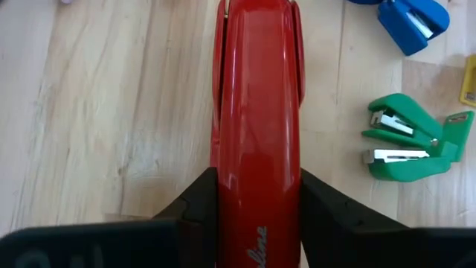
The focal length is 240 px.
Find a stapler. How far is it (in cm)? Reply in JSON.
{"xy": [259, 141], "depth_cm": 8.7}
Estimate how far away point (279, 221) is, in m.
0.081
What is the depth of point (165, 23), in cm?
14.5
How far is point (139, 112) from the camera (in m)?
0.138
